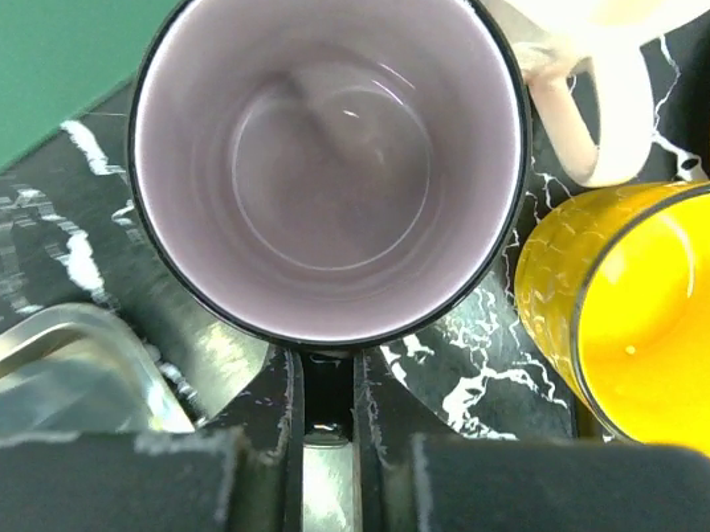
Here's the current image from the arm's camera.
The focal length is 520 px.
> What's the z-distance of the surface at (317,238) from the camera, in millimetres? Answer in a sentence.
Along the camera's viewing axis, the surface at (317,238) is 141 mm out.
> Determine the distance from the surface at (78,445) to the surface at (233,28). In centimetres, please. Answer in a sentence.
The estimated distance from the surface at (233,28) to the surface at (78,445) is 9.9 cm.
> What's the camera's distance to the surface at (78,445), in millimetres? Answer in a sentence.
The depth of the surface at (78,445) is 33 mm.
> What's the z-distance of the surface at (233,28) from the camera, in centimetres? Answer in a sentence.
The surface at (233,28) is at a depth of 11.0 cm.
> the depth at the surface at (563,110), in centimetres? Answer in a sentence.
The z-distance from the camera to the surface at (563,110) is 20.0 cm.
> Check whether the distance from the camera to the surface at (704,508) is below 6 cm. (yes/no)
yes
